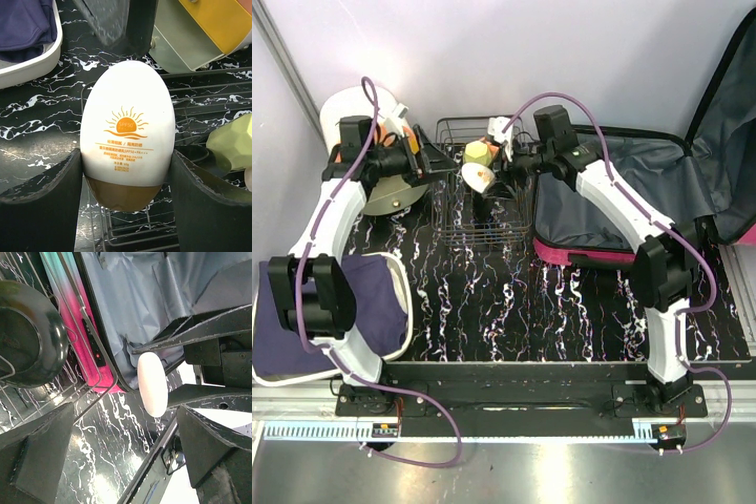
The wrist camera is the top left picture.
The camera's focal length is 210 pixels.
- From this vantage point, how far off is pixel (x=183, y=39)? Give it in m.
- 0.453 meters.
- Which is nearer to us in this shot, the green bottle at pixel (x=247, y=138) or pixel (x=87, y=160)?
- Pixel (x=87, y=160).
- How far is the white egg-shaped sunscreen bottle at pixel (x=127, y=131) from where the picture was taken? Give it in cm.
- 12.0 centimeters.
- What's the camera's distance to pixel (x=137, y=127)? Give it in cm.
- 12.0 centimeters.
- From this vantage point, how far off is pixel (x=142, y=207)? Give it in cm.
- 14.0 centimeters.
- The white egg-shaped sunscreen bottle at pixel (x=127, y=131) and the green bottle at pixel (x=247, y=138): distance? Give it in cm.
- 23.3 centimeters.
